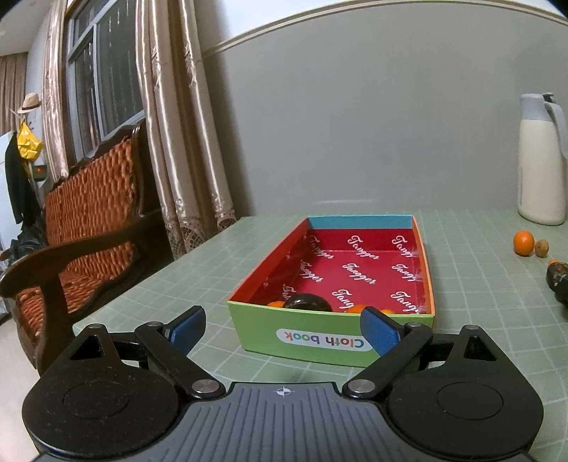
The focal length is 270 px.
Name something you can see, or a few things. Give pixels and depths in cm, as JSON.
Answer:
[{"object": "wooden bench", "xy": [85, 213], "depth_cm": 100.0}, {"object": "colourful box", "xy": [320, 339], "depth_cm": 19.8}]

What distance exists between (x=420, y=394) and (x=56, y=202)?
200.7 cm

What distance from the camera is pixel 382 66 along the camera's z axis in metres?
0.501

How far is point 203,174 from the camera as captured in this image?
0.748 metres

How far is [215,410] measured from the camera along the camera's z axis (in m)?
0.051

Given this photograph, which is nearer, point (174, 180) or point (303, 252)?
point (303, 252)

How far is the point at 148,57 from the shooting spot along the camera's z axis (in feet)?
1.885

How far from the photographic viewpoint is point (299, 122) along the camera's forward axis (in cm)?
65.0

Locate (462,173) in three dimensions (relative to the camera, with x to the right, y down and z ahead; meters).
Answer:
(0.425, -0.168, 0.513)

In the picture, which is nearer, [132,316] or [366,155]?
[132,316]

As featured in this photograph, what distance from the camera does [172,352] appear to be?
0.075m

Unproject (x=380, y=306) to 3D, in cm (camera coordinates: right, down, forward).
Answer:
(10.5, 6.7, 27.1)

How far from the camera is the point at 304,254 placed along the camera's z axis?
405 mm

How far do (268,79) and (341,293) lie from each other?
619 millimetres

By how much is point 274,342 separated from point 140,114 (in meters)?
1.222

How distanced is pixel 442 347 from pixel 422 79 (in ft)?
2.087

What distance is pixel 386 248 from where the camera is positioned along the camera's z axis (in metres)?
0.392

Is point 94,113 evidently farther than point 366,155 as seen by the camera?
Yes
